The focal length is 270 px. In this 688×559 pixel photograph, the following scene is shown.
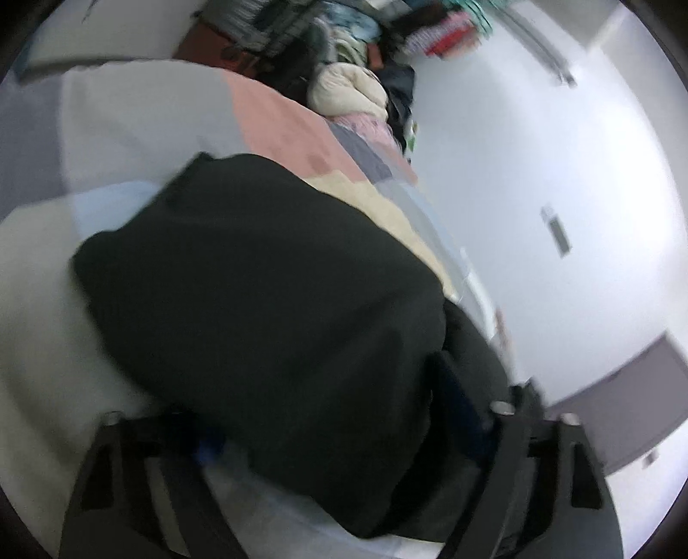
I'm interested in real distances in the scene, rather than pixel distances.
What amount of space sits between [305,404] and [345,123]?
135.7 centimetres

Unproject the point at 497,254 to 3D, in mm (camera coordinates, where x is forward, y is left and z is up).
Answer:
(1471, -1008, 183)

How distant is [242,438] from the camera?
0.063 m

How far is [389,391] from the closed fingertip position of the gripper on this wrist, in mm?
47

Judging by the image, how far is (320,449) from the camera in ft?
0.236

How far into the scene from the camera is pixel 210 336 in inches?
2.69

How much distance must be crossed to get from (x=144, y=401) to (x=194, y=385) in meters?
0.027

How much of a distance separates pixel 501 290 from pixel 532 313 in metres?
0.312

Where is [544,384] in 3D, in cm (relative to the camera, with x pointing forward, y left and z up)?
(154.7, -165.6, -82.2)

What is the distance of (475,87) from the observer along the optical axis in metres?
1.135

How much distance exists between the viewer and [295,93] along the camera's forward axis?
1067 mm

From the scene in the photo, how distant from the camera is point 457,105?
1.238m

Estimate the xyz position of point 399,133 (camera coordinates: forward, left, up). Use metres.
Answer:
(1.351, -0.349, 0.880)

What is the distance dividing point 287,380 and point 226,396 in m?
0.019

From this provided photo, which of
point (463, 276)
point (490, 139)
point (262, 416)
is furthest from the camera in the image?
point (490, 139)

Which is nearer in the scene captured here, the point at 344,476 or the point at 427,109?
the point at 344,476

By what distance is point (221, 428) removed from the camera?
6.2cm

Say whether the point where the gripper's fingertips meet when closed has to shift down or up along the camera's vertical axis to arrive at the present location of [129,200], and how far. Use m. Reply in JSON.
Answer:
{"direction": "up", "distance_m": 0.073}

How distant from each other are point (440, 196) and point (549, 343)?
134.9 cm

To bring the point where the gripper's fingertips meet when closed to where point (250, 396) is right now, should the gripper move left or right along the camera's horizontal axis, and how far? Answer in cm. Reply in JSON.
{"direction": "left", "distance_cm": 2.5}

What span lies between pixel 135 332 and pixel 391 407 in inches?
3.46

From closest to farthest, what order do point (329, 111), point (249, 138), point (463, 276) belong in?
1. point (249, 138)
2. point (463, 276)
3. point (329, 111)

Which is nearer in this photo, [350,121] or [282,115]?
[282,115]

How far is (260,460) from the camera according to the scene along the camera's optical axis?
0.065m

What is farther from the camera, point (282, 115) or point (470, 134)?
point (470, 134)

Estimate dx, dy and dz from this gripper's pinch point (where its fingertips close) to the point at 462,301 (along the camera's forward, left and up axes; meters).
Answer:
(0.308, -0.220, 0.002)

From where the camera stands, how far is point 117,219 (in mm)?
82
